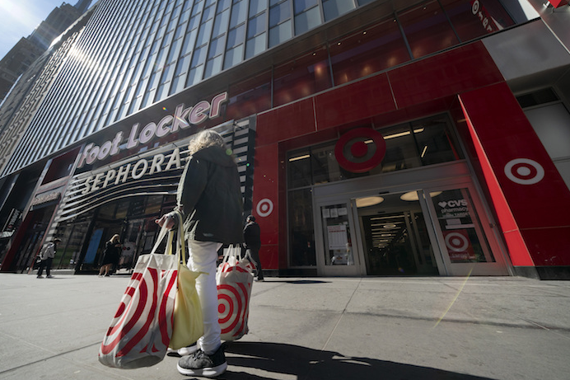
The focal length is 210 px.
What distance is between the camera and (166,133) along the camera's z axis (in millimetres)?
10861

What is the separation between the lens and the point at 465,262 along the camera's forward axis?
5.00 m

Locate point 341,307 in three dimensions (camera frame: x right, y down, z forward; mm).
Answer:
(688, 1422, 2555)

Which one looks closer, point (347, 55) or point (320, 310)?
point (320, 310)

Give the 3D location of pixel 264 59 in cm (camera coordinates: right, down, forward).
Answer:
(-91, -593, 956)

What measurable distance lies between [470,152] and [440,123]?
4.56 feet

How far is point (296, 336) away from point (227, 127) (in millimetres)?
8569

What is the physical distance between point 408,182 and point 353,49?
6.29 meters

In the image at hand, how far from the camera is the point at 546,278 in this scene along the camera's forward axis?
3736mm

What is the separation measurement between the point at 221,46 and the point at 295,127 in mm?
8461

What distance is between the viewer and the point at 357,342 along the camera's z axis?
157 cm

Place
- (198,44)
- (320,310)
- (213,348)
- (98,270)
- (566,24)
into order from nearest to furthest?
1. (213,348)
2. (320,310)
3. (566,24)
4. (98,270)
5. (198,44)

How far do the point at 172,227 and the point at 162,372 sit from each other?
88 centimetres

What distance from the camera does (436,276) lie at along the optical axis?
506cm

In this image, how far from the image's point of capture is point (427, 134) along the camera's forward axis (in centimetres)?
646

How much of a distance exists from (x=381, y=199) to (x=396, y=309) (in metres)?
5.10

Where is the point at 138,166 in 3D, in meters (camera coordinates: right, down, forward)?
(-7.48, -1.23, 10.79)

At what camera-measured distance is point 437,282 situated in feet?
13.2

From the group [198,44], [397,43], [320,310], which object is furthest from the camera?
[198,44]

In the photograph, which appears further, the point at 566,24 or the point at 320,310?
the point at 566,24

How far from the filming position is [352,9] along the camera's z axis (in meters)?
8.14

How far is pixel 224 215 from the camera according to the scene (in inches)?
67.8
